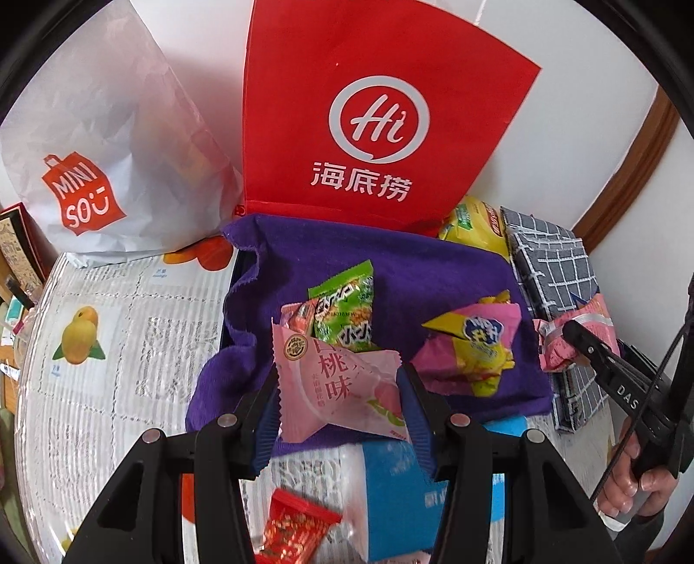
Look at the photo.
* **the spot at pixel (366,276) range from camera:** 20.9 centimetres
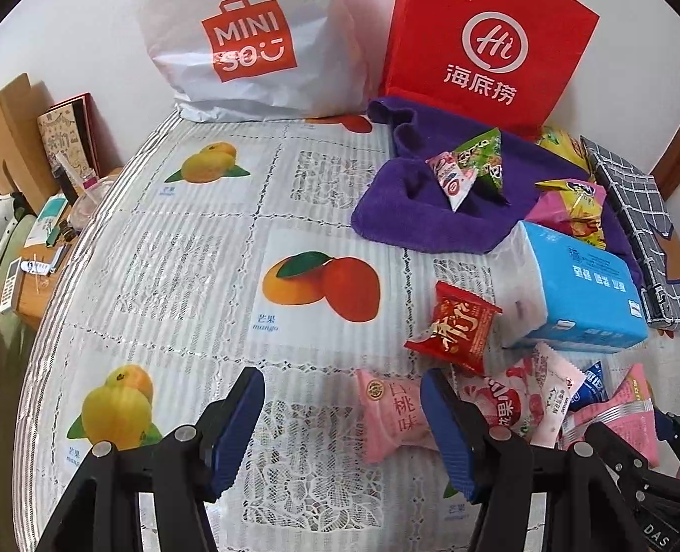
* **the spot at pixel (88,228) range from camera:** 21.8 centimetres
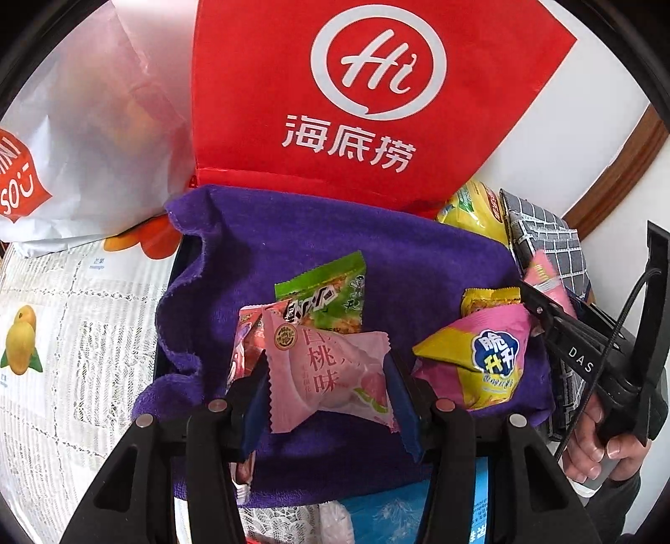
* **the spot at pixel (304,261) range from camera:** 20.3 centimetres
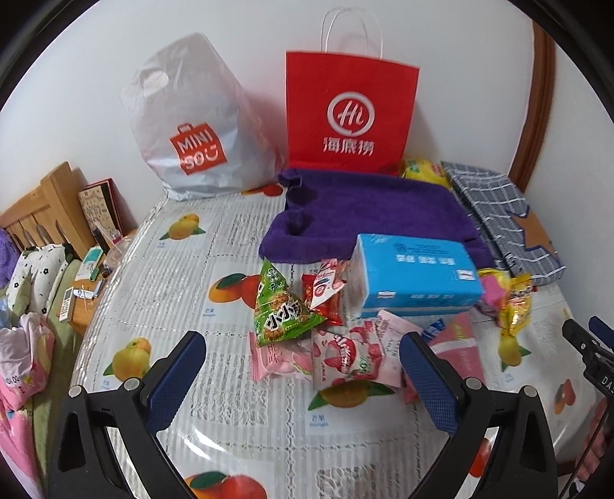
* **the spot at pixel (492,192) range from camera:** 41.7 centimetres
